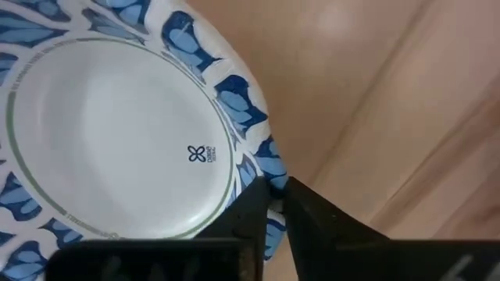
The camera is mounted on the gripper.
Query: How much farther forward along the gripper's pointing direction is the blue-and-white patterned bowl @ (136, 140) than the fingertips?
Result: 43 millimeters
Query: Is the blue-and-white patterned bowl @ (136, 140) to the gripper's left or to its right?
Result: left
